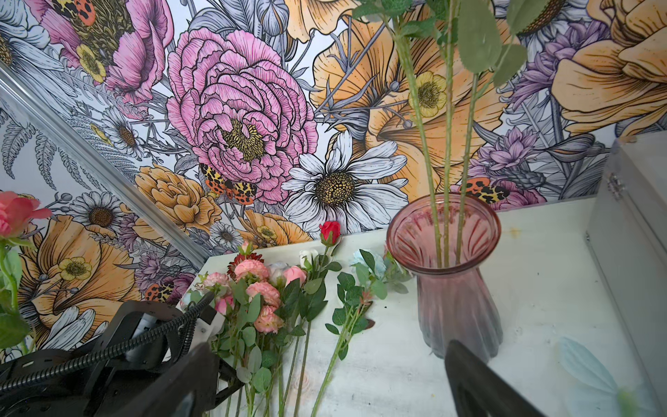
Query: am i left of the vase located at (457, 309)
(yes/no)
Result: yes
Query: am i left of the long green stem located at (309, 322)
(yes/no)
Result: no
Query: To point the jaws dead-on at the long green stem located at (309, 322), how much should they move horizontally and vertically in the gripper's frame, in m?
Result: Move the gripper 0.040 metres left and 0.303 metres down.
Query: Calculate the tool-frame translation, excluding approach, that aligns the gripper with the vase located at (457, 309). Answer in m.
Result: The in-plane displacement from the gripper axis to the vase located at (457, 309) amounts to 0.137 metres right and 0.104 metres down.
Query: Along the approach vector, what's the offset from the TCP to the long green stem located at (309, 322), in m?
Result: Still 0.275 metres.
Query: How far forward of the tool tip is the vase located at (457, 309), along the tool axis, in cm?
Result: Still 12.1 centimetres.
